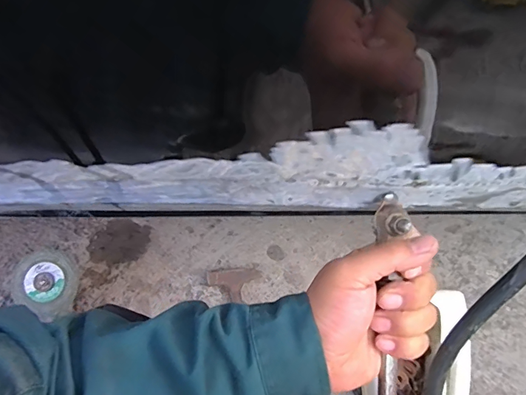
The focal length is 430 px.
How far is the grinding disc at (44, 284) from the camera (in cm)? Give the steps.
Opposite edges: (46, 248), (46, 321)
Physical span ≈ 11.0 cm
Apparent span = 321 - 248 = 73 px
Distance from the camera = focal length * physical span / apparent span = 430 * 11.0 / 73 = 64.8 cm
